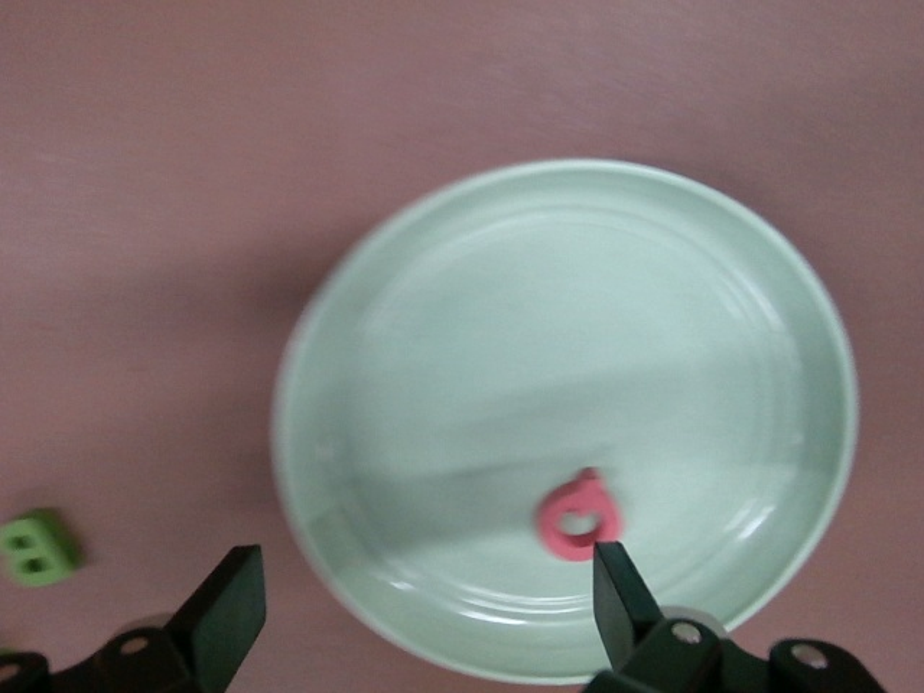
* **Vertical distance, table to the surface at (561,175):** 2.3 centimetres
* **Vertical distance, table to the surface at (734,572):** 1.6 centimetres
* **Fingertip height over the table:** 6.0 centimetres
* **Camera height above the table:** 20.0 centimetres
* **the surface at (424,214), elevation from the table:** 2.5 centimetres
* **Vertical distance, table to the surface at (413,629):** 2.4 centimetres
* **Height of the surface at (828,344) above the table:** 2.5 centimetres
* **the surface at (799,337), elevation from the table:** 1.8 centimetres
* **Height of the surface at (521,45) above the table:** 0.0 centimetres
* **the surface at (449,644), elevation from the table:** 2.2 centimetres
